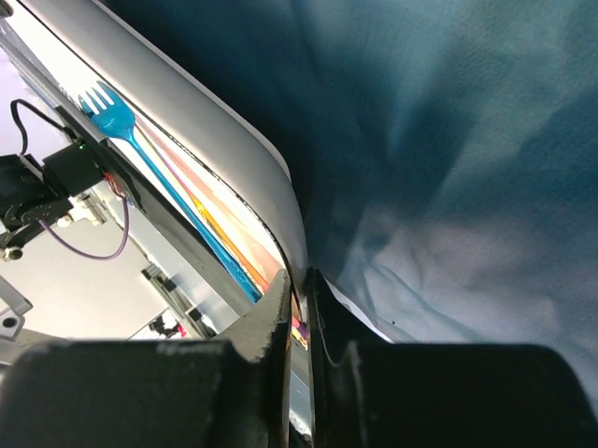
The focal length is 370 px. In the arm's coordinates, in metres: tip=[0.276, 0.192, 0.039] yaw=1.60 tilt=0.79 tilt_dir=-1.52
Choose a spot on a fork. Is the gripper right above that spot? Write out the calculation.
Fork: pixel (115, 119)
Spot straight below the gripper: (348, 232)
Error right in the picture ≈ -0.156 m
Error up in the picture ≈ 0.002 m
Picture right, in the arm's axes = (cos(yaw), sin(yaw)) = (cos(1.60), sin(1.60)) = (-0.029, 1.000)
Picture up, in the arm's axes = (-sin(yaw), cos(yaw)) = (-1.000, -0.029)
Move = error right × picture right + error up × picture up = -0.156 × (-0.029, 1.000) + 0.002 × (-1.000, -0.029) = (0.003, -0.156) m
Goal = tip + move = (0.276, 0.192) + (0.003, -0.156) = (0.279, 0.036) m
Distance to move = √(0.003² + (-0.156)²) = 0.156 m
Lined up (within 0.02 m)? 0.156 ≥ 0.02, so no
